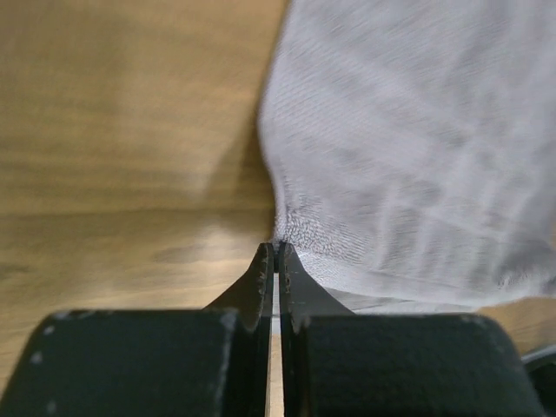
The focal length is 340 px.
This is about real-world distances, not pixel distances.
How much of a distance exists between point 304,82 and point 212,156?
2.52 inches

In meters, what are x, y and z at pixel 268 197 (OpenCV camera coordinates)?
(-0.007, -0.005, 0.186)

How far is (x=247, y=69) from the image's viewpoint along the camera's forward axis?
6.51 inches

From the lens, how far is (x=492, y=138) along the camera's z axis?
0.268m

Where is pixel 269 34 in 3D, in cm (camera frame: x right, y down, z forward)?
(-0.5, -8.6, 16.7)

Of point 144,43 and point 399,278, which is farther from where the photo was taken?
point 399,278

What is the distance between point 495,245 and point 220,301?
0.303 m

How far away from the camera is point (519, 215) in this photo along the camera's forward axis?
314 mm

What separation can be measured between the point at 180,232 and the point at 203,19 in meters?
0.099

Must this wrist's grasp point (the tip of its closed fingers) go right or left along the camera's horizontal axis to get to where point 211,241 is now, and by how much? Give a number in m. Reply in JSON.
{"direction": "left", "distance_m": 0.034}

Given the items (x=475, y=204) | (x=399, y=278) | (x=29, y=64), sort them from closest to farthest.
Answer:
(x=29, y=64), (x=399, y=278), (x=475, y=204)

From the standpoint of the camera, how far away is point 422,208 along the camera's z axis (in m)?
0.244

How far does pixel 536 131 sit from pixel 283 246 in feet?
0.959

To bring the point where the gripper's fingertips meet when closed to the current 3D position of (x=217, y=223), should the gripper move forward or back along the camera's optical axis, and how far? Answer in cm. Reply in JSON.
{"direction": "forward", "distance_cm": 2.4}

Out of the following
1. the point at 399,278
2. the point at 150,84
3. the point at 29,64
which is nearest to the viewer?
the point at 29,64

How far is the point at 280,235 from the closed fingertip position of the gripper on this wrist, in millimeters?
32

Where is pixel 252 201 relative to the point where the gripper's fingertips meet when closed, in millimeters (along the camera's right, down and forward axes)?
(-13, -20, 32)

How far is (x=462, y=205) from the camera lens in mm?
267

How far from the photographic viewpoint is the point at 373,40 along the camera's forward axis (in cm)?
19.3

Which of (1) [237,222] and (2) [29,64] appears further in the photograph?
(1) [237,222]

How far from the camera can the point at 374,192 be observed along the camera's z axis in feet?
0.718

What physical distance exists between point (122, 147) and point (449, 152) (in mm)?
218

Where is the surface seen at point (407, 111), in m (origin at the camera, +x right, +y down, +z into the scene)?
(0.083, -0.062, 0.218)

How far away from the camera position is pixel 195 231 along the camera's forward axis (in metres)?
0.168

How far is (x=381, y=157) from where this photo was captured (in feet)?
0.711

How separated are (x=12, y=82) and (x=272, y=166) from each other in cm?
11.1

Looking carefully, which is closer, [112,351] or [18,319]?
[112,351]
